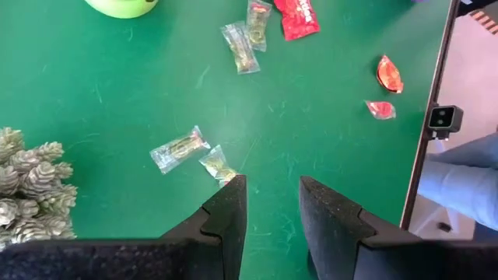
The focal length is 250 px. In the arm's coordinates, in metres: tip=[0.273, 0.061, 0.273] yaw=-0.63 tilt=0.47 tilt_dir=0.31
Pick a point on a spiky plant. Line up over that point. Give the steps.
Spiky plant: at (23, 183)
Where the gripper would land: (206, 160)
Offset right in the image: about -0.173 m
Offset up in the image: about -0.012 m
Image right, in the arm's axes = (cos(yaw), sin(yaw)) = (cos(-0.63), sin(-0.63)) = (0.808, -0.589)
Image up, in the arm's axes = (-sin(yaw), cos(yaw)) = (0.589, 0.808)
Move = offset right * image right + offset up * image up = -0.173 * (0.808, -0.589) + (-0.012) * (0.589, 0.808) = (-0.147, 0.092) m
Target = tip + move = (0.273, 0.061) + (-0.147, 0.092) = (0.126, 0.153) m
Distance to move = sqrt((-0.147)^2 + 0.092^2) = 0.173 m
Lined up before the move (within 0.02 m)? 0.173 >= 0.02, so no
